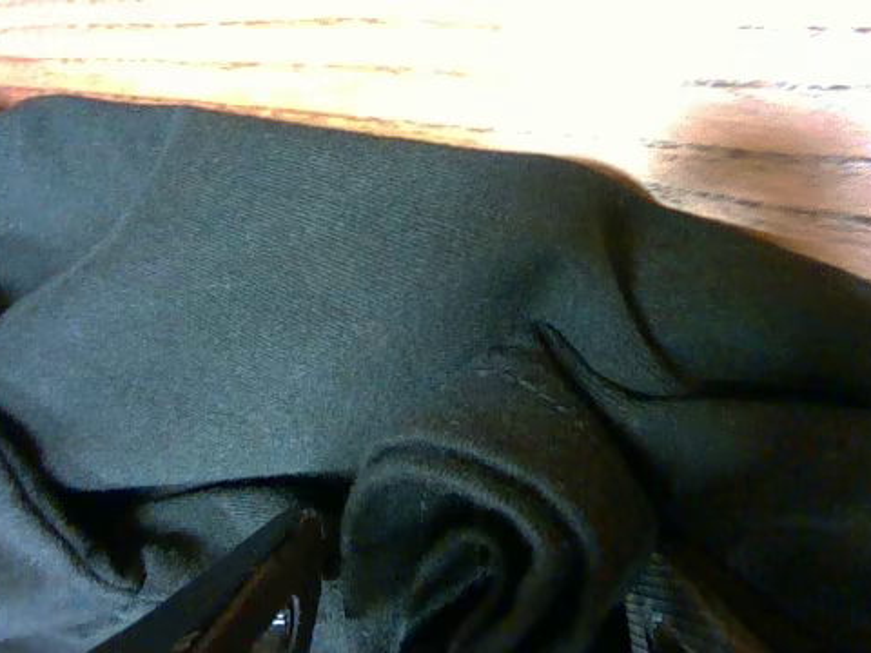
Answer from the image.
### What's the straight-line gap from fingertip to the gathered black fabric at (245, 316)?
A) 3.0 cm B) 5.7 cm
B

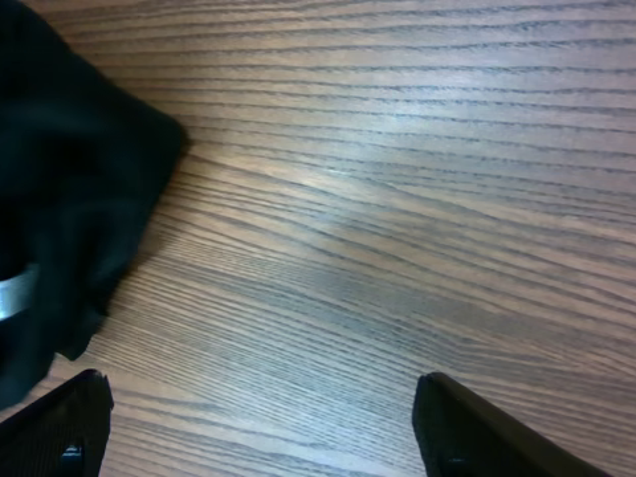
### What's the straight-line gap from fingertip to the gathered black fabric at (24, 157)?
A) 4.3 cm B) 22.1 cm C) 7.4 cm D) 12.8 cm
B

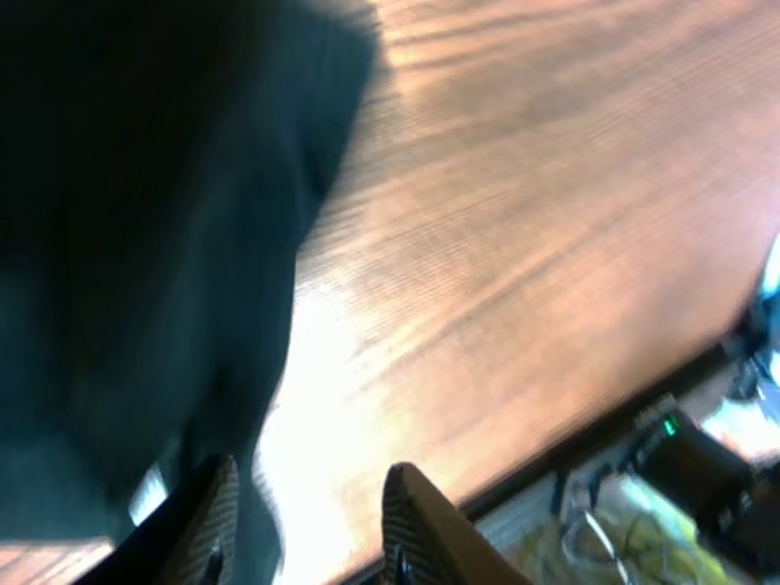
### What's the straight-line gap from fingertip to the black garment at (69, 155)?
A) 90.3 cm B) 12.2 cm C) 23.8 cm D) 46.4 cm
B

